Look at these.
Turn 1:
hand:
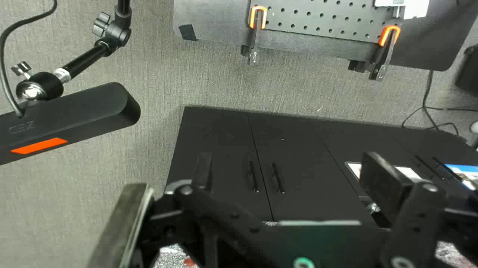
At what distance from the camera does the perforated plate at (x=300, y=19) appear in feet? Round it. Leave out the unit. 2
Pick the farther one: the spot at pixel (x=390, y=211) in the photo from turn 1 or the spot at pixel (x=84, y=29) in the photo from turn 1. spot at pixel (x=84, y=29) in the photo from turn 1
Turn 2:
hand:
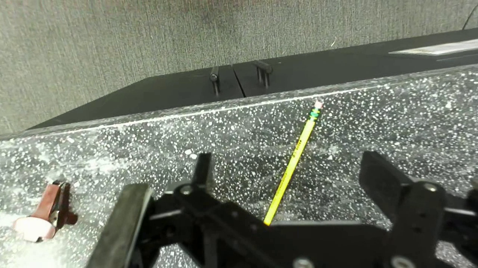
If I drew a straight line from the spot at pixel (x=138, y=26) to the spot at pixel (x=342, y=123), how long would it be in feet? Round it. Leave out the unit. 3
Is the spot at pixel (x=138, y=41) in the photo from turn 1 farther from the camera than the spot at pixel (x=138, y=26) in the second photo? Yep.
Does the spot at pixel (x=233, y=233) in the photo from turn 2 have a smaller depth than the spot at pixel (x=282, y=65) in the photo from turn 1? Yep.
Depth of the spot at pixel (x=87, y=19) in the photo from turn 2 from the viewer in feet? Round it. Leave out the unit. 3
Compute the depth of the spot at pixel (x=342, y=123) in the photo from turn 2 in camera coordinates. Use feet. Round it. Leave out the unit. 1
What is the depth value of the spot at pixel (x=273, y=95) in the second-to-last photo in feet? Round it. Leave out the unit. 5
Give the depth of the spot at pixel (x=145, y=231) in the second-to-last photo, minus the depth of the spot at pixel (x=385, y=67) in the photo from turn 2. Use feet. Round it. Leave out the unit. -1
